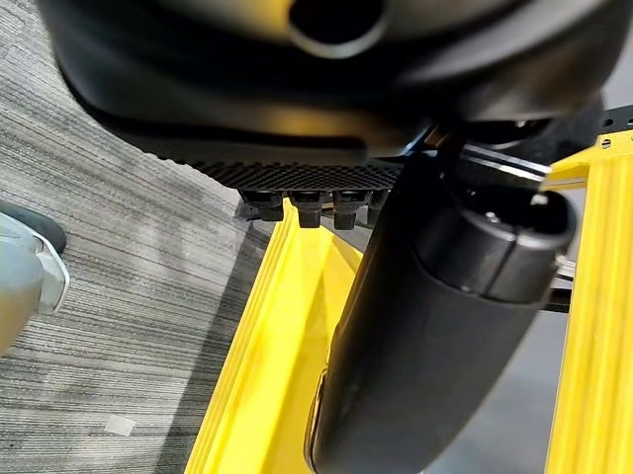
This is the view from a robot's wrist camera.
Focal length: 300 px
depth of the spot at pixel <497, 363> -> 6.3 centimeters.
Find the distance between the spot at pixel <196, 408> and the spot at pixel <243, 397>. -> 22.6 centimeters.
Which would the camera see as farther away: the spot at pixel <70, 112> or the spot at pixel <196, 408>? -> The spot at pixel <196, 408>.
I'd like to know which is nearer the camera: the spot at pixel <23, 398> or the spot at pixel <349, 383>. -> The spot at pixel <349, 383>.
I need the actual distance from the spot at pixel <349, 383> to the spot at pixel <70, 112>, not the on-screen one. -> 59.3 centimeters.
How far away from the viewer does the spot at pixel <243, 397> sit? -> 40.4 centimeters.
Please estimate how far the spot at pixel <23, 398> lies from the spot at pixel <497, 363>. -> 62.1 centimeters.
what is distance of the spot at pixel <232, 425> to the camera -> 39.5 centimeters.
